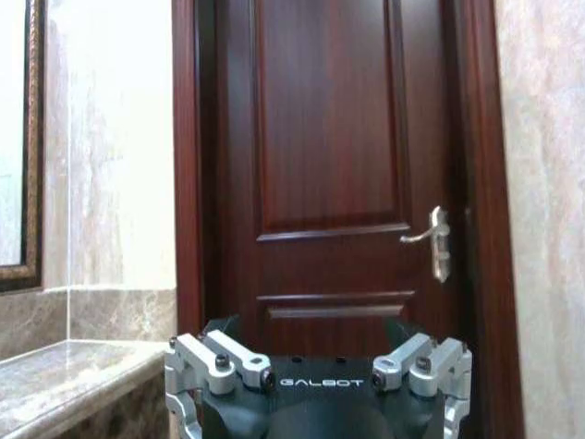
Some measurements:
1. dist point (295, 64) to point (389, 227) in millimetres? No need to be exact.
448 millimetres
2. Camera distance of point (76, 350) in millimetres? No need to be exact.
793 millimetres
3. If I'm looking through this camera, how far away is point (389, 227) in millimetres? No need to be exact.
798 millimetres
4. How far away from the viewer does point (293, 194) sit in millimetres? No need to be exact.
875 millimetres
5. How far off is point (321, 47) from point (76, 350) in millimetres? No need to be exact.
909 millimetres
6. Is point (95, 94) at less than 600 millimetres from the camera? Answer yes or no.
no
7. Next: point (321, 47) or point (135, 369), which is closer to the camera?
point (135, 369)
